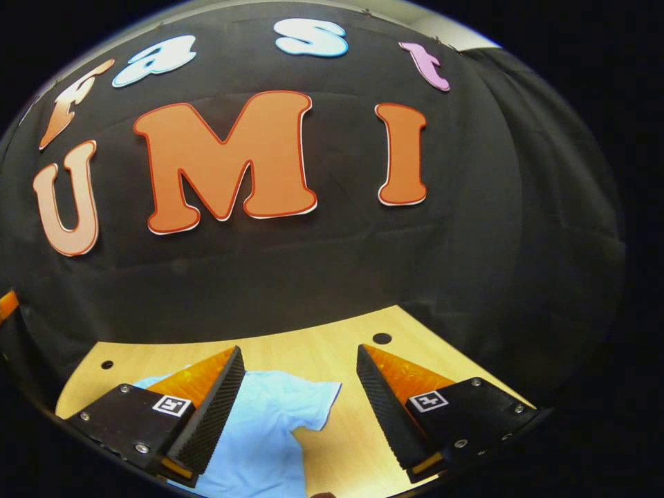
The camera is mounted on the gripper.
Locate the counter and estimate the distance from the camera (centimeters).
(328, 353), 48.1 cm
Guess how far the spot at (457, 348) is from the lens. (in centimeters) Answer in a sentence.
The depth of the spot at (457, 348) is 57.8 cm.
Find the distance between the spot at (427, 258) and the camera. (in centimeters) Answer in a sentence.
From where the picture was taken, the spot at (427, 258) is about 64.5 cm away.
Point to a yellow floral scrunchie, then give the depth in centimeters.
I can't answer that: there isn't a yellow floral scrunchie in the photo.
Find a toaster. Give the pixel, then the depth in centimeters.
I can't tell, because I don't see any toaster.
